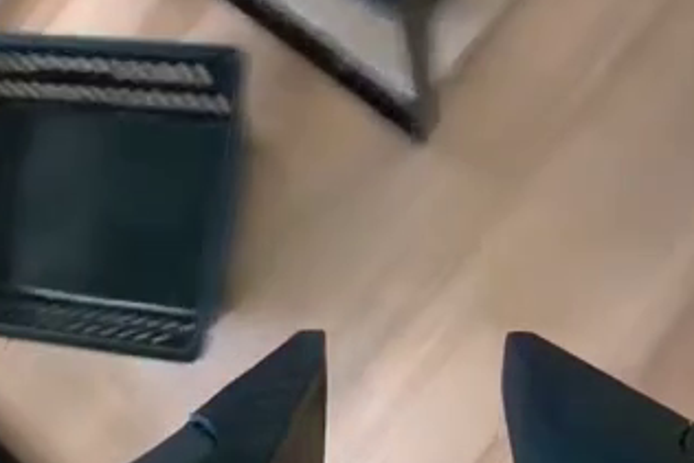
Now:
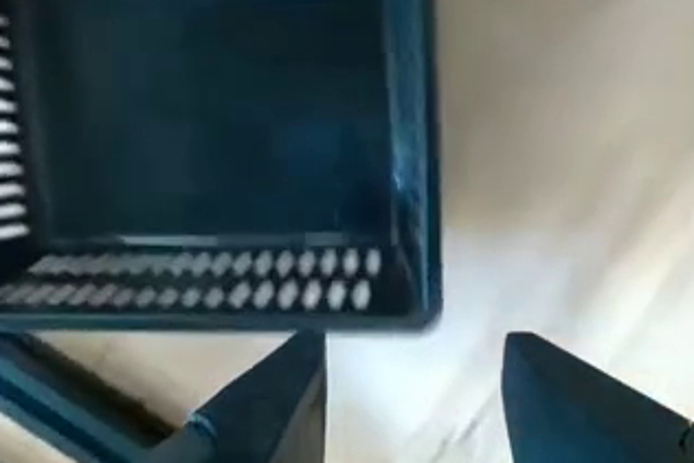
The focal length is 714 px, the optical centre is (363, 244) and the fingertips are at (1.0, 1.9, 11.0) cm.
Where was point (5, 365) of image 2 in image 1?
out of view
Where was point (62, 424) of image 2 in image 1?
out of view
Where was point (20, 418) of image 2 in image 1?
out of view
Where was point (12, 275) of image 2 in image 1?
out of view
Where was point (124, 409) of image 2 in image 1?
out of view
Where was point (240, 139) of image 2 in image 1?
[112, 225]
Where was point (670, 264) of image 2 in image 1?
[423, 356]
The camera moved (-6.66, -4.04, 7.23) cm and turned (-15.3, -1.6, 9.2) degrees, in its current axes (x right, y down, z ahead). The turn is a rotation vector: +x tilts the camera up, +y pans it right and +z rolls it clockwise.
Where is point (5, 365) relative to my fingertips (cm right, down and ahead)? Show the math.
Match in image 1: out of view, so can't triangulate
Depth by eye ≈ 25.2 cm
Right of the camera = (x − centre x) × depth ÷ focal length = (5 − 363) × 25.2 ÷ 714 = -12.6 cm
Down from the camera = (y − centre y) × depth ÷ focal length = (365 − 244) × 25.2 ÷ 714 = 4.3 cm
Offset = (right, down, depth) − fingertips = (-12.6, 4.3, 25.2) − (1.0, 1.9, 11.0) = (-13.6, 2.4, 14.2) cm
Between the fingers? no
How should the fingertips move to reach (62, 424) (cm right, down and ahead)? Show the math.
Match in image 1: out of view, so can't triangulate
Depth by eye ≈ 25.3 cm
Right of the camera = (x − centre x) × depth ÷ focal length = (62 − 363) × 25.3 ÷ 714 = -10.7 cm
Down from the camera = (y − centre y) × depth ÷ focal length = (424 − 244) × 25.3 ÷ 714 = 6.4 cm
Offset = (right, down, depth) − fingertips = (-10.7, 6.4, 25.3) − (1.0, 1.9, 11.0) = (-11.7, 4.5, 14.3) cm
Between the fingers? no
